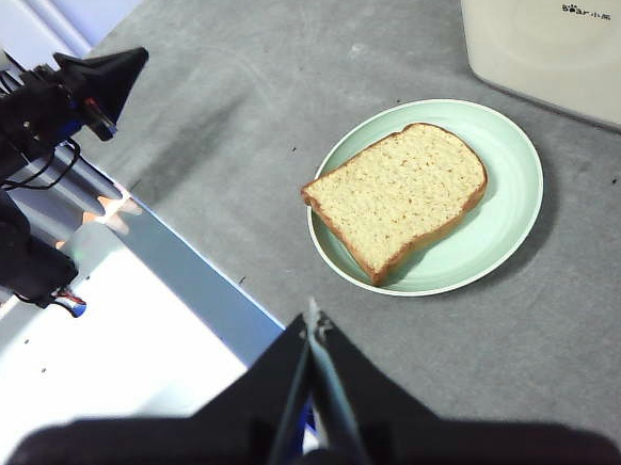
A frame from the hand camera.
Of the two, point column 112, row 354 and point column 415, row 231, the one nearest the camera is point column 415, row 231.
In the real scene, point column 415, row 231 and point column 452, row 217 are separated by 3 centimeters, point to point.
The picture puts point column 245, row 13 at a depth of 67 centimeters.
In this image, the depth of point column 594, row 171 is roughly 39 centimeters.
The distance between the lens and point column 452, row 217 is 39 centimeters.
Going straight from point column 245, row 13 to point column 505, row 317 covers 54 centimeters.
